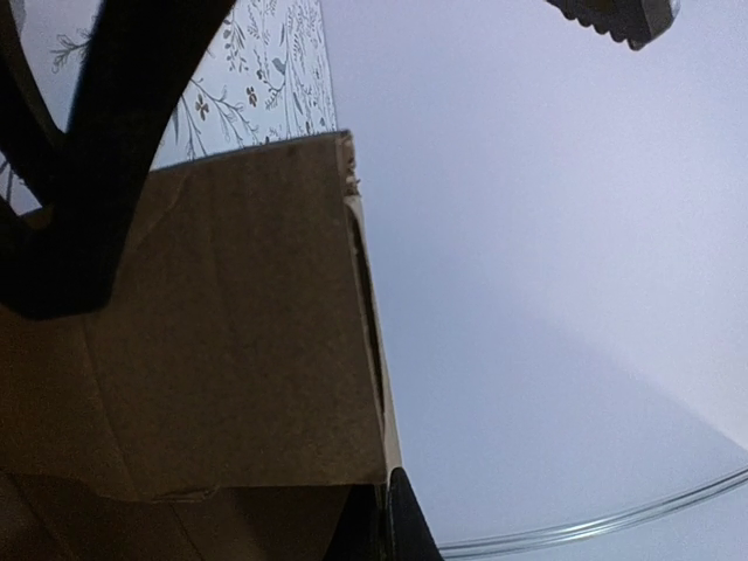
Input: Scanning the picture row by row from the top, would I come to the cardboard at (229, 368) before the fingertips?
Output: Yes.
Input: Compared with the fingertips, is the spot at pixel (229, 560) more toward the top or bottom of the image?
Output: The spot at pixel (229, 560) is nearer the bottom of the image than the fingertips.
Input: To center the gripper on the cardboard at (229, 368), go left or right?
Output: Confirmed: left.
